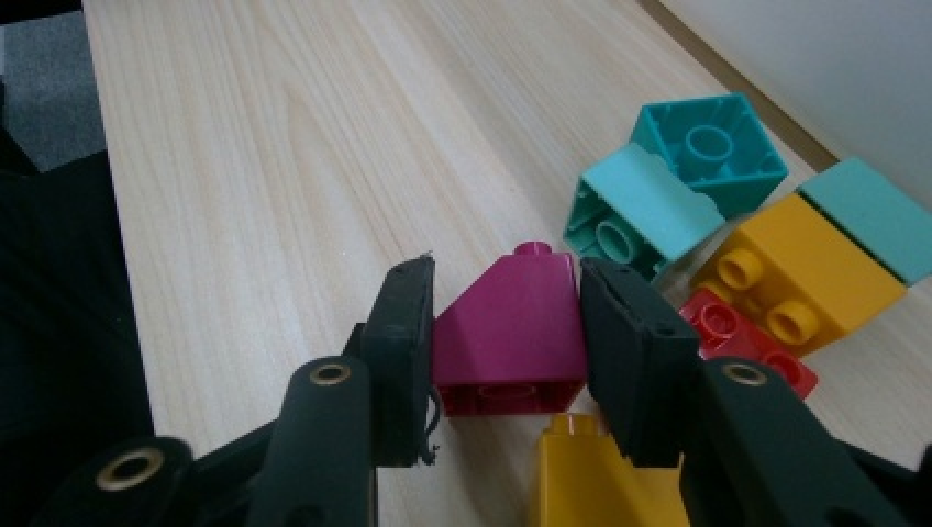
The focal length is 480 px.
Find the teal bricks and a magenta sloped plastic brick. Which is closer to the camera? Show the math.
Teal bricks: at (658, 183), depth ~ 11.7 cm
Magenta sloped plastic brick: at (508, 330), depth ~ 9.7 cm
Comparison: 9.7 < 11.7
Answer: magenta sloped plastic brick
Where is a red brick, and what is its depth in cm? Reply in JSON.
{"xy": [748, 334], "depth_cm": 11.1}
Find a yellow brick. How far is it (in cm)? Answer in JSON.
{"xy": [796, 268], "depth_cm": 10.5}
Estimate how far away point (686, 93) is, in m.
0.175
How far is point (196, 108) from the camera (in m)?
0.180
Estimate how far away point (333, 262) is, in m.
0.146
